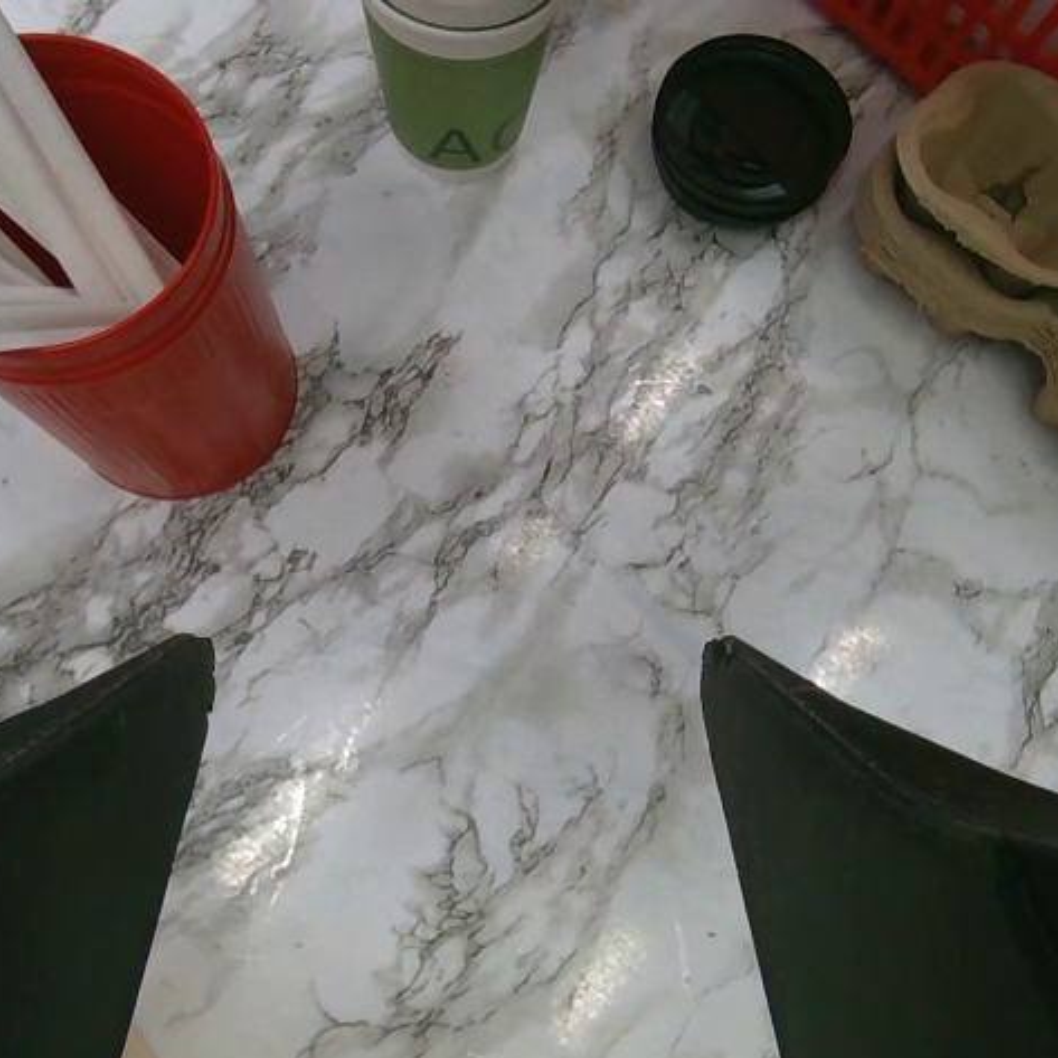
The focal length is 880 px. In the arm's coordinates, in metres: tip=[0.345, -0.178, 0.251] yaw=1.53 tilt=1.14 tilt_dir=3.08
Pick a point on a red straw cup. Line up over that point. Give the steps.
Red straw cup: pixel (175, 401)
Spot straight below the gripper: (449, 733)
Gap right in the image: about -0.094 m
Gap up in the image: about 0.103 m
Image right, in the arm's axes = (cos(yaw), sin(yaw)) = (cos(1.53), sin(1.53)) = (0.041, 0.999)
Image up, in the arm's axes = (-sin(yaw), cos(yaw)) = (-0.999, 0.041)
Move = gap right * image right + gap up * image up = -0.094 * (0.041, 0.999) + 0.103 * (-0.999, 0.041) = (-0.107, -0.090) m
New position = tip + move = (0.345, -0.178) + (-0.107, -0.090) = (0.238, -0.268) m
Length of the move = sqrt((-0.107)^2 + (-0.090)^2) = 0.140 m
Lined up to begin with (within 0.02 m)? 0.140 >= 0.02, so no
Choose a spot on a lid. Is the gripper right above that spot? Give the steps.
Lid: pixel (750, 112)
Spot straight below the gripper: (449, 733)
Gap right in the image: about 0.142 m
Gap up in the image: about 0.293 m
Image right, in the arm's axes = (cos(yaw), sin(yaw)) = (cos(1.53), sin(1.53)) = (0.041, 0.999)
Image up, in the arm's axes = (-sin(yaw), cos(yaw)) = (-0.999, 0.041)
Move = gap right * image right + gap up * image up = 0.142 * (0.041, 0.999) + 0.293 * (-0.999, 0.041) = (-0.287, 0.154) m
New position = tip + move = (0.345, -0.178) + (-0.287, 0.154) = (0.058, -0.024) m
Length of the move = sqrt((-0.287)^2 + 0.154^2) = 0.326 m
Lined up (within 0.02 m)? 0.326 >= 0.02, so no
